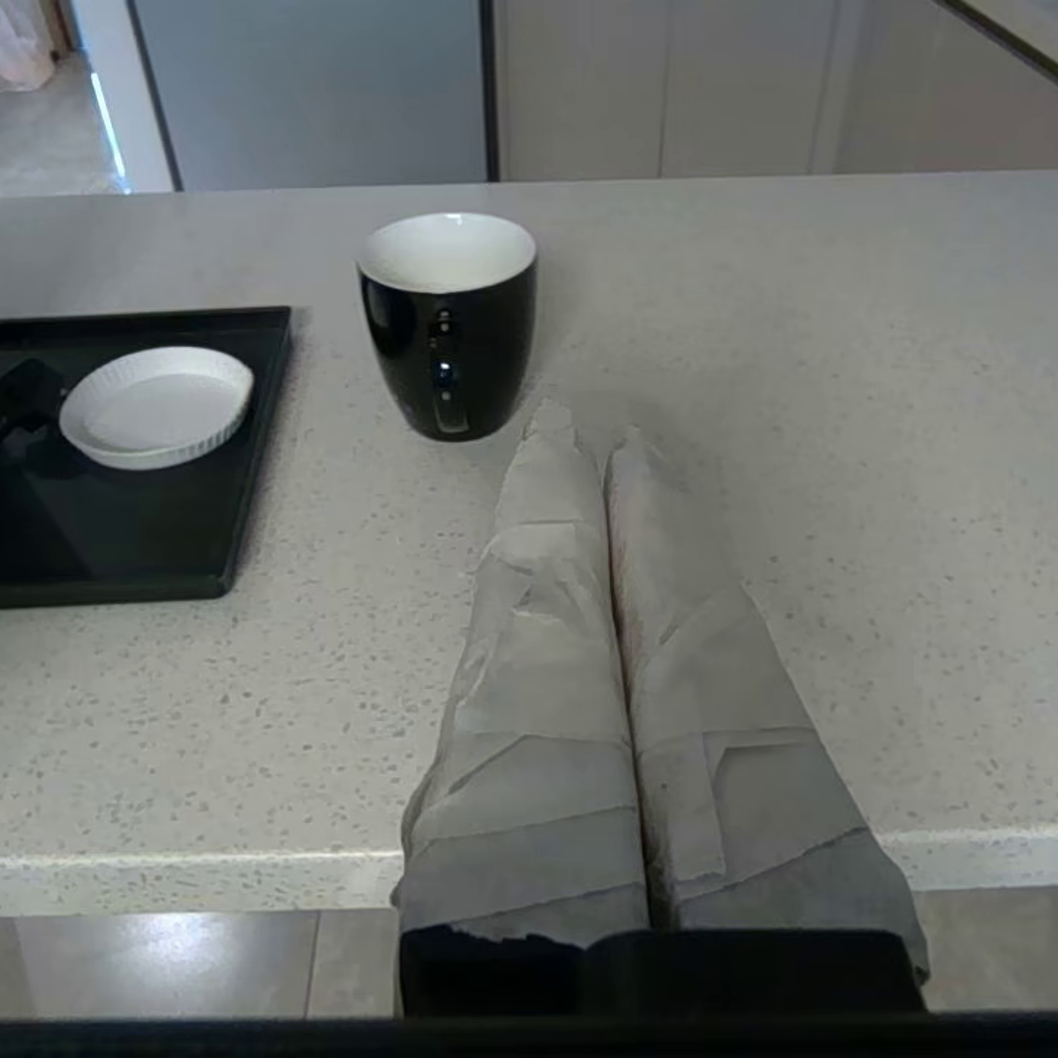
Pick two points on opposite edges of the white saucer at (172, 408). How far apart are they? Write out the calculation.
True size: about 9.6 cm
Edge pixels: (60, 408), (244, 408)
Size in the image = 244 - 60 = 184 px
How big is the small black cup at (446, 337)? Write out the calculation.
True size: about 12.2 cm
Edge pixels: (446, 213), (446, 440)
Size in the image = 440 - 213 = 227 px
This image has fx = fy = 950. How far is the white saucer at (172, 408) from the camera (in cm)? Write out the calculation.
Depth = focal length * true size / size in the image = 950 * 9.6 / 184 = 49.6 cm
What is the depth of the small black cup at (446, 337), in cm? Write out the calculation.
Depth = focal length * true size / size in the image = 950 * 12.2 / 227 = 51.1 cm
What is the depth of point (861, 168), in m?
1.829
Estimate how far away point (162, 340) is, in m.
0.581
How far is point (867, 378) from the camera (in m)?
0.541
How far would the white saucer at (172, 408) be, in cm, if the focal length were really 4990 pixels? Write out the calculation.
Depth = focal length * true size / size in the image = 4990 * 9.6 / 184 = 260.3 cm
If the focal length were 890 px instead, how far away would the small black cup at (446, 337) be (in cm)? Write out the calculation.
Depth = focal length * true size / size in the image = 890 * 12.2 / 227 = 47.8 cm
